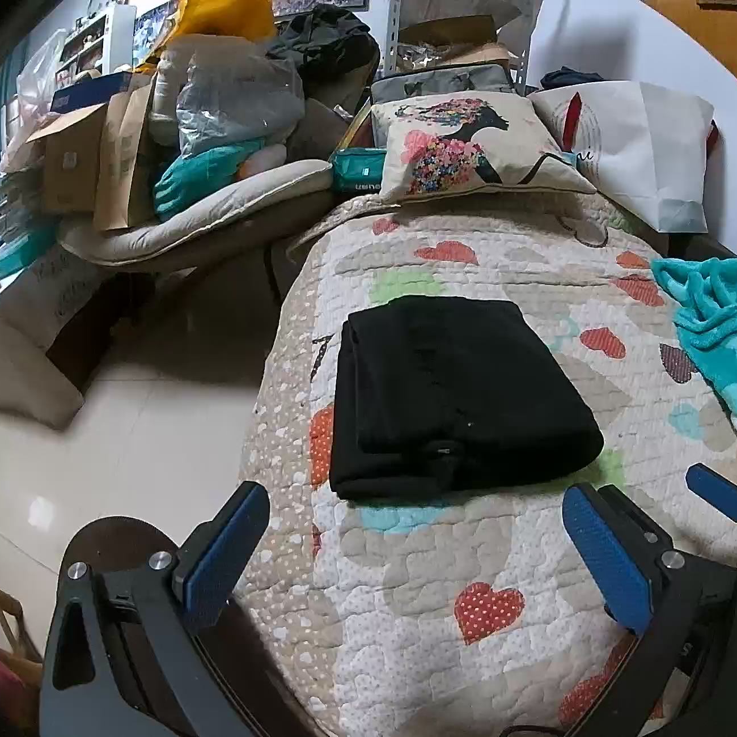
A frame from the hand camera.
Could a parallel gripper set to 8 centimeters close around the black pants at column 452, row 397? no
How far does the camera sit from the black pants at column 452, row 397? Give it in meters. 0.224 meters
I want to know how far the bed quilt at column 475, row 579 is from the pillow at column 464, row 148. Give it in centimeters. 58.0 centimeters
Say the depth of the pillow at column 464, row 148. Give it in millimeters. 474 millimeters
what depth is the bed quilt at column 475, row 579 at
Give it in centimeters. 19.6 centimeters
